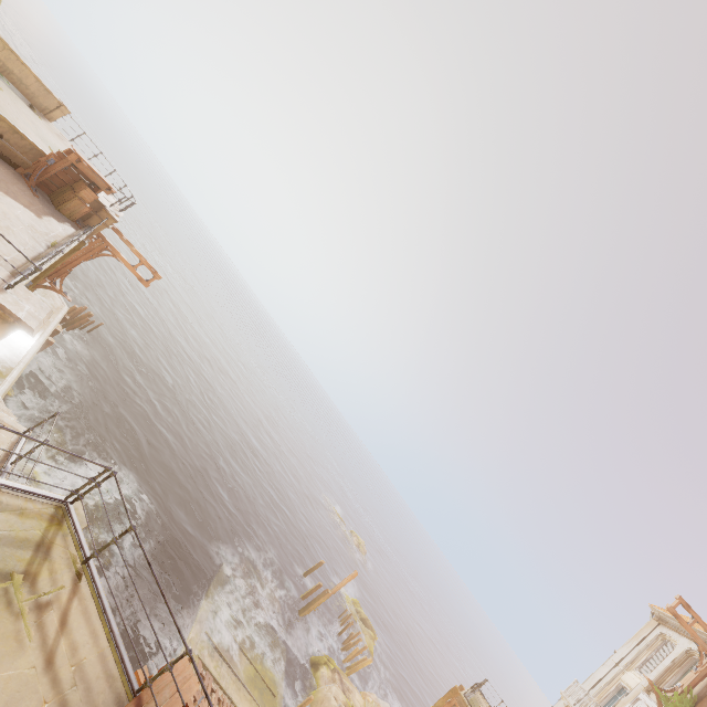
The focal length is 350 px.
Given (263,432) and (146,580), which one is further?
(263,432)

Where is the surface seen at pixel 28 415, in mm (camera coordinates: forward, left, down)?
(17750, 16336, 3134)

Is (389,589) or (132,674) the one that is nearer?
(132,674)

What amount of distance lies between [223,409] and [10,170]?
37914 mm

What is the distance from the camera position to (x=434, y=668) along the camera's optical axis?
59.4 m

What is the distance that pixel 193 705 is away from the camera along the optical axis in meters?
6.24

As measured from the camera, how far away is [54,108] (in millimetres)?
17344

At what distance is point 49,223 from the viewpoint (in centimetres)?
1284

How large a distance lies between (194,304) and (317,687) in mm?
72572

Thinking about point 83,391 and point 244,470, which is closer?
point 83,391

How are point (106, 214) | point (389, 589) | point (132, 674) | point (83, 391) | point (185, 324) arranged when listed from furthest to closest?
point (389, 589) → point (185, 324) → point (83, 391) → point (106, 214) → point (132, 674)

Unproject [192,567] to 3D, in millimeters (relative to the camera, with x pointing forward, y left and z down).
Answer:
(21484, 9769, 12991)

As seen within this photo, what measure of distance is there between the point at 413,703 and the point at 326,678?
84.9ft

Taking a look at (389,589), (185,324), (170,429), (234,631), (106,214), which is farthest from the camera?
(389,589)

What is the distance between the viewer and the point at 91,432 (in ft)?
69.4

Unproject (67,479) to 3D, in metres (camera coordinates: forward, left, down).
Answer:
(16.97, 13.71, 6.07)

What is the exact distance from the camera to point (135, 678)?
18.4 feet

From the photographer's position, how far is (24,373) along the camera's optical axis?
19.4 metres

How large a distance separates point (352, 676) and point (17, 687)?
3629cm

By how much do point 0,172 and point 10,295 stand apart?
757cm

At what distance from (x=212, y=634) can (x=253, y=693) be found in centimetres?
352

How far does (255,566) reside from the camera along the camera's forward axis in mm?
27828

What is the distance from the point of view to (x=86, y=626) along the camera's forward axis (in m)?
5.52
